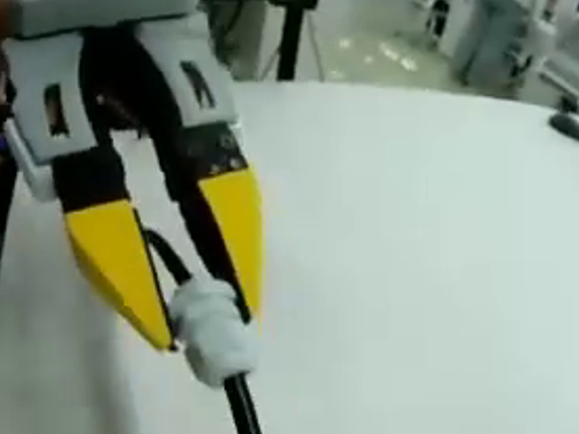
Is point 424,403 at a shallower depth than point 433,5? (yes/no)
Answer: Yes
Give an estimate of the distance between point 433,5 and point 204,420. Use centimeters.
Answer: Close to 510.5 cm.
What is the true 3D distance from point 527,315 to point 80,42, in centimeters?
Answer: The distance is about 38.0 cm.
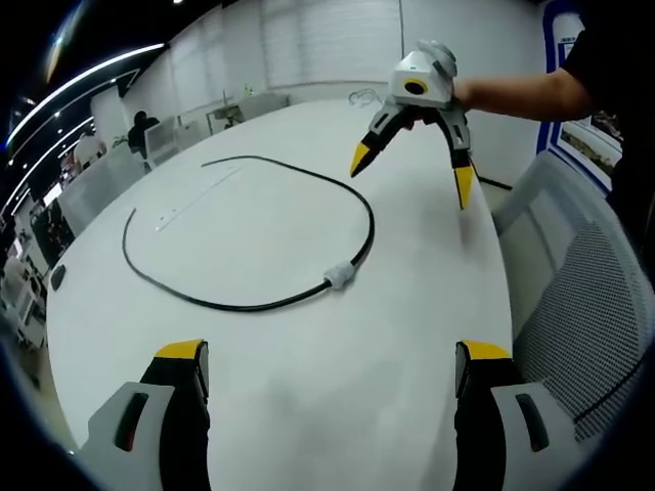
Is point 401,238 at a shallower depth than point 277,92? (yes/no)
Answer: Yes
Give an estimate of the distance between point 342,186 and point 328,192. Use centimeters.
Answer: Close to 3.3 cm.
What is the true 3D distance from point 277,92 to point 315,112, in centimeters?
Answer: The distance is about 187.0 cm.
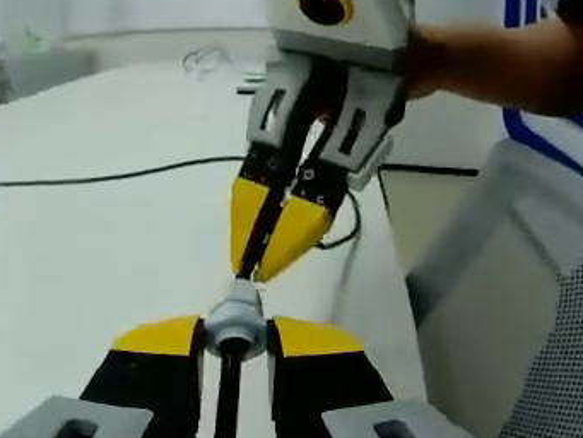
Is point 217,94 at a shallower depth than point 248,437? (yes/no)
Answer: No
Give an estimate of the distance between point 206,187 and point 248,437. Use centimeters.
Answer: Close to 37.2 cm.
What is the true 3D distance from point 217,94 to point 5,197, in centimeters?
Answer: The distance is about 79.1 cm.
